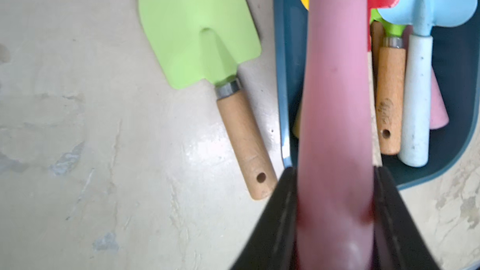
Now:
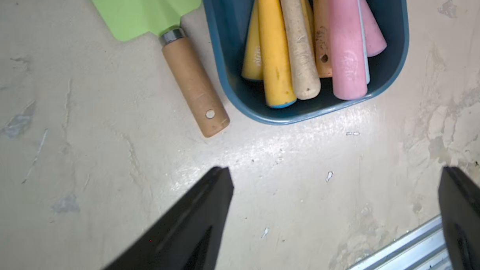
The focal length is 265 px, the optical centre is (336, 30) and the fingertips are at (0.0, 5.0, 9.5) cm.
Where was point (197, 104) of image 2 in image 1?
[248, 166]
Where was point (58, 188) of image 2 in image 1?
[99, 226]
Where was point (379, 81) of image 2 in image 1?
[437, 161]
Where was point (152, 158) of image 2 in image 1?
[192, 203]
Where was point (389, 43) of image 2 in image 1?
[451, 118]
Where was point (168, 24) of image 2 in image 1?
[225, 74]
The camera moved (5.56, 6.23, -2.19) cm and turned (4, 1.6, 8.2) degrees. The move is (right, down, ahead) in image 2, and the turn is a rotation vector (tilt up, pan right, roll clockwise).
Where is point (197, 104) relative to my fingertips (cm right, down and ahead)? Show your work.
Same point in image 1: (248, 166)
Lens distortion: small
Without the rotation = (248, 166) rotated by (-4, -1.6, -8.2) degrees = (259, 204)
Disparity in y = 204 - 104 = 100 px
Pixels from centre = 204 - 30 = 174 px
Depth = (focal length * move down - pixels from centre * move ahead) / disparity = (265 * 6.23 - 174 * (-2.19)) / 100 = (1650.95 - (-381.06)) / 100 = 2032.01 / 100 = 20.3 cm
Right of the camera ≈ -10.7 cm
Down from the camera ≈ 5.3 cm
From the fingertips = (right, down, depth) - fingertips = (-10.7, 5.3, 20.3) - (0.0, 5.0, 9.5) = (-10.7, 0.3, 10.8) cm
Between the fingers? no
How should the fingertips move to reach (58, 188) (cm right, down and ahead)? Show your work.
Same point in image 1: (99, 226)
Lens distortion: small
Without the rotation = (99, 226) rotated by (-4, -1.6, -8.2) degrees = (105, 298)
Disparity in y = 298 - 188 = 110 px
Pixels from centre = 298 - 30 = 268 px
Depth = (focal length * move down - pixels from centre * move ahead) / disparity = (265 * 6.23 - 268 * (-2.19)) / 110 = (1650.95 - (-586.92)) / 110 = 2237.87 / 110 = 20.3 cm
Right of the camera ≈ -21.5 cm
Down from the camera ≈ 11.4 cm
From the fingertips = (right, down, depth) - fingertips = (-21.5, 11.4, 20.3) - (0.0, 5.0, 9.5) = (-21.5, 6.4, 10.8) cm
Between the fingers? no
